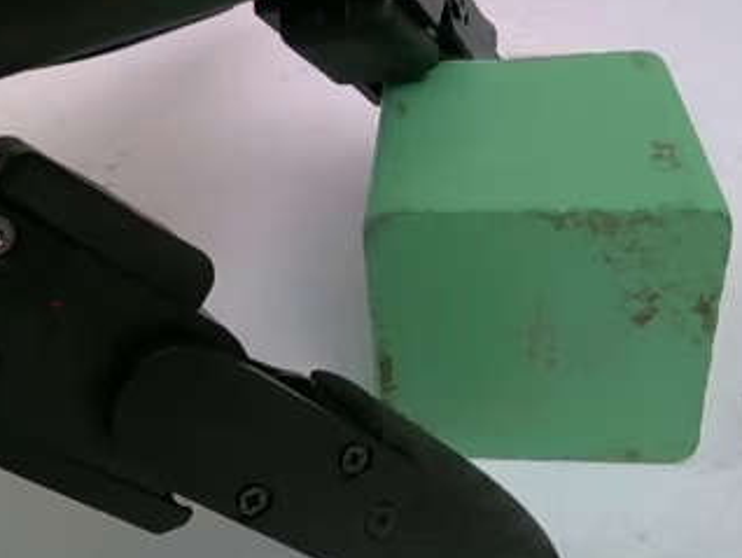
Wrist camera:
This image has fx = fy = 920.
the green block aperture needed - 0.042m
